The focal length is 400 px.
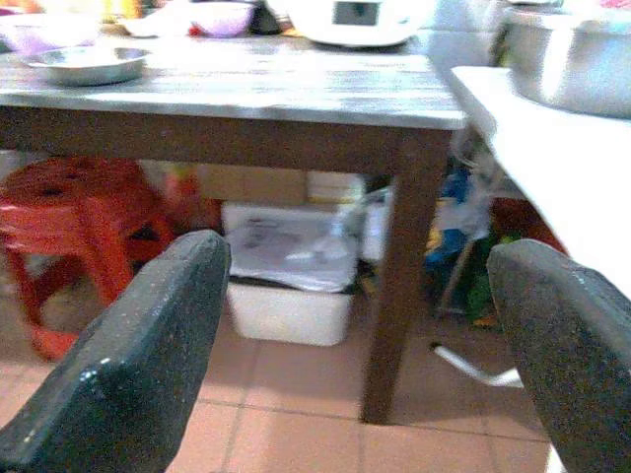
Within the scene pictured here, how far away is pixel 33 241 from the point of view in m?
0.836

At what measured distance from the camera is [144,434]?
0.063 meters

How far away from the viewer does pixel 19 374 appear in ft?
3.240

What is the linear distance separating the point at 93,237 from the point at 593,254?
0.879 m

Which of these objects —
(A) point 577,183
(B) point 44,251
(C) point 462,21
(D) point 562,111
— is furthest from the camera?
(C) point 462,21

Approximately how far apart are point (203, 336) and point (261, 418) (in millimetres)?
914

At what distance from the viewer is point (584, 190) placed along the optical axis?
296 mm

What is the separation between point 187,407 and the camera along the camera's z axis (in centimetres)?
7.8

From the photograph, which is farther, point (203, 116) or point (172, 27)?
point (172, 27)

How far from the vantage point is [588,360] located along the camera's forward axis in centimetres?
6.6

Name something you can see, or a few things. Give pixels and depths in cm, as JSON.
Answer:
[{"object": "table leg", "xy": [400, 287], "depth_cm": 63.4}]

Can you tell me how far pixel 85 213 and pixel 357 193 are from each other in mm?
648

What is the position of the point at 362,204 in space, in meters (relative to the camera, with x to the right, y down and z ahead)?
(0.124, -0.075, 1.072)

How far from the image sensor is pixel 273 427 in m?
0.882

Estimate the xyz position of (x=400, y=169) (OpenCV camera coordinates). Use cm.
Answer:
(10.8, -8.0, 51.0)

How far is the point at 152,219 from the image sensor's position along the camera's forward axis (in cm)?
94.1

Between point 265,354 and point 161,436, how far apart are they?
3.341ft

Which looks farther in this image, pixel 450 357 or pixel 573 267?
pixel 450 357
